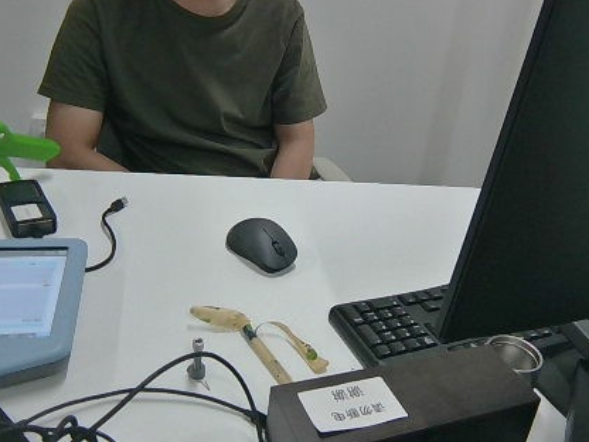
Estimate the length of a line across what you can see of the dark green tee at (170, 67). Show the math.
Physical span ≈ 49.0 cm
Edge pixels: (49, 58), (317, 78)
Apparent span = √((317 − 49)² + (78 − 58)²) = 269 px
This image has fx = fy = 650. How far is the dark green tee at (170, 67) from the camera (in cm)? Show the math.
Depth = focal length × physical span ÷ apparent span = 650 × 49.0 ÷ 269 = 118.4 cm
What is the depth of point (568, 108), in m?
0.441
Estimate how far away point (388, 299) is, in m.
0.779
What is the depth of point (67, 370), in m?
0.624
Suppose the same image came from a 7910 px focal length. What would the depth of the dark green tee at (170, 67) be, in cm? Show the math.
Depth = focal length × physical span ÷ apparent span = 7910 × 49.0 ÷ 269 = 1440.9 cm
